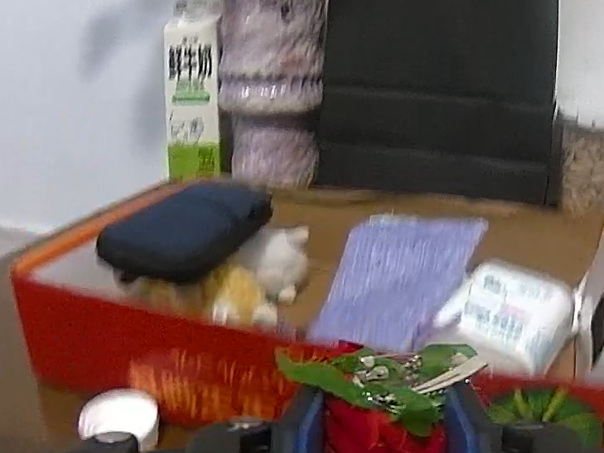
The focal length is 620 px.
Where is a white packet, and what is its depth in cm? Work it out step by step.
Pixel: (510, 311)
Endpoints: (454, 292), (566, 345)
Size in the image = √((566 − 454)² + (345 − 292)²) = 124 px
Physical size ≈ 6.9 cm
Distance from the camera = focal length × physical size / size in the image = 620 × 6.9 / 124 = 34.5 cm
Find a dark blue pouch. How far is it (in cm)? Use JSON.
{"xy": [187, 233], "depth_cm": 34.9}
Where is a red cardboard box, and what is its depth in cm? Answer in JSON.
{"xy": [237, 357], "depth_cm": 27.3}
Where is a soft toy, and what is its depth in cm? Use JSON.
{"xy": [270, 266], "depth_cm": 43.7}
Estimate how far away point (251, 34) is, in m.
0.673
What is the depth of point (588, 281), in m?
0.437
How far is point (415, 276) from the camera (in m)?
0.377
